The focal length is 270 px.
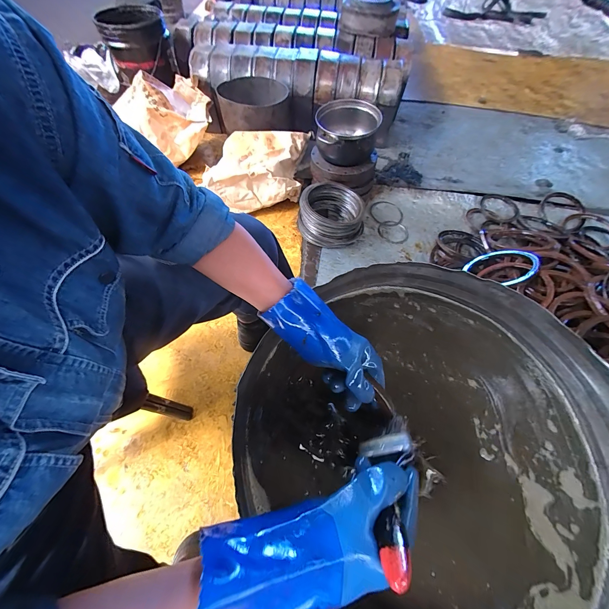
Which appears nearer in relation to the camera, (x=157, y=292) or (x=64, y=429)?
(x=64, y=429)

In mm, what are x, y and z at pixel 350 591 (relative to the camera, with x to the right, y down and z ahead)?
(39, 243, 228)

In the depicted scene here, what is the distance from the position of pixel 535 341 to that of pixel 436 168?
1.155m

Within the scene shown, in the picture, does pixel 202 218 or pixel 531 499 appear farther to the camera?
pixel 531 499

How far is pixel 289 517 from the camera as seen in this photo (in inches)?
9.65

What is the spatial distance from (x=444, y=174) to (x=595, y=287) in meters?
0.800

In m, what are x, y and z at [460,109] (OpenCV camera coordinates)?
(1.017, -1.269, 1.747)

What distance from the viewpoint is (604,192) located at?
1.403 meters

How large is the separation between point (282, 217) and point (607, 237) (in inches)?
53.48

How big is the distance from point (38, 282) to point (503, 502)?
2.068ft

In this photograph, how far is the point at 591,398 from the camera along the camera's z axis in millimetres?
445

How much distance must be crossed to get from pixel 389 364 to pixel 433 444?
14.2 centimetres

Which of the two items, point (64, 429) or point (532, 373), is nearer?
point (64, 429)

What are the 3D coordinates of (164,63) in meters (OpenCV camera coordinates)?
(-0.700, -1.200, 1.338)

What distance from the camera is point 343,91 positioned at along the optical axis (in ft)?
4.135

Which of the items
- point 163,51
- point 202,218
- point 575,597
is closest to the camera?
point 202,218

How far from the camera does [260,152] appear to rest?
101.1 cm

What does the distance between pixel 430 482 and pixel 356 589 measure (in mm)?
224

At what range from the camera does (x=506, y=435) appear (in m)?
0.447

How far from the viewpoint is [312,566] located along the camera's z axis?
0.215 metres

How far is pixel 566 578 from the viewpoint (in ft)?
1.211

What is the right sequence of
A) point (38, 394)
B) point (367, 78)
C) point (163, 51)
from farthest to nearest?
point (163, 51), point (367, 78), point (38, 394)

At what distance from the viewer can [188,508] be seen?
2.046 ft
